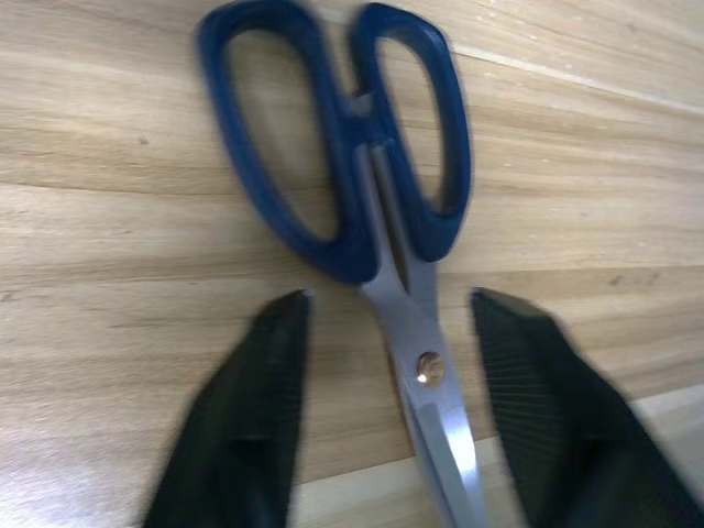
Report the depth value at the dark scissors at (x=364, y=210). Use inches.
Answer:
4.8 inches
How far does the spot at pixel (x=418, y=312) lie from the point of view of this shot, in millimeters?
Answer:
124 millimeters
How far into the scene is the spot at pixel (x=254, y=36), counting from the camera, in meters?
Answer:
0.126 meters
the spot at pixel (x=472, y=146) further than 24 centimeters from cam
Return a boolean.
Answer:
false
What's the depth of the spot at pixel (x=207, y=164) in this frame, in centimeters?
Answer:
12.0 centimeters
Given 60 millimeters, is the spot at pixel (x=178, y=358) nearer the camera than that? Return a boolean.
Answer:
false
